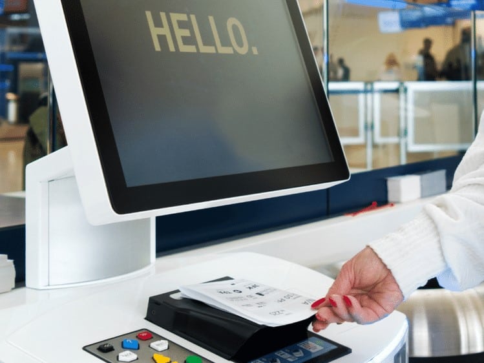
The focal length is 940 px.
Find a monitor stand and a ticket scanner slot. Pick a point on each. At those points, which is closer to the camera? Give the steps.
Monitor stand: pixel (74, 234), depth ≈ 138.9 cm
Ticket scanner slot: pixel (236, 332), depth ≈ 111.1 cm
Depths: 111.1 < 138.9
Closer: ticket scanner slot
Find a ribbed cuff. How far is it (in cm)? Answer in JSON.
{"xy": [411, 253], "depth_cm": 121.0}
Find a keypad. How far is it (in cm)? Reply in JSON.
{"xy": [142, 349], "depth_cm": 112.8}
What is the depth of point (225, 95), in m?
1.286
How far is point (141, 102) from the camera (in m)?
1.187
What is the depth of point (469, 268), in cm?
123.6
